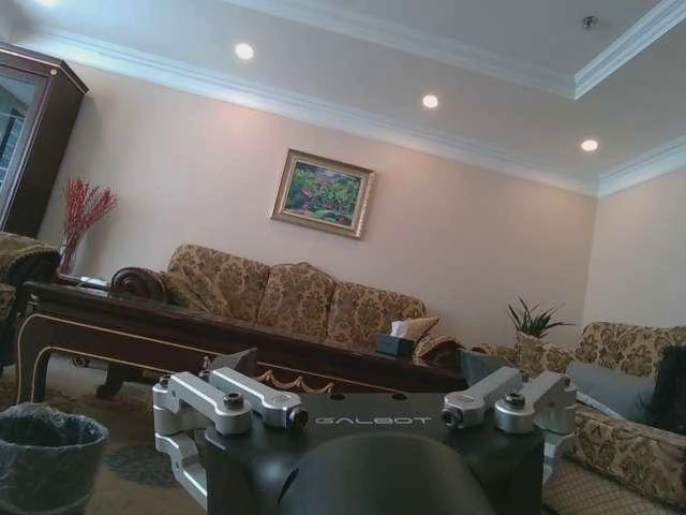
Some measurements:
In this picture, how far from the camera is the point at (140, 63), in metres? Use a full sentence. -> The camera sees the point at (140, 63) at a depth of 3.70 meters.
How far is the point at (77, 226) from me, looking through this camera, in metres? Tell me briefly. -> The depth of the point at (77, 226) is 3.31 meters.
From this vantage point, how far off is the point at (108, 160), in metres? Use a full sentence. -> The point at (108, 160) appears at a camera distance of 3.56 meters.
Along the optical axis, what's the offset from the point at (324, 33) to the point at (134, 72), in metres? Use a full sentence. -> Taking the point at (324, 33) as the reference, the point at (134, 72) is farther away by 0.72 meters.
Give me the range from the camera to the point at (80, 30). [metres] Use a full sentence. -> The point at (80, 30) has a depth from the camera of 3.56 meters.
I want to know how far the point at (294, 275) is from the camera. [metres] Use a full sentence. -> The camera is separated from the point at (294, 275) by 3.36 meters.
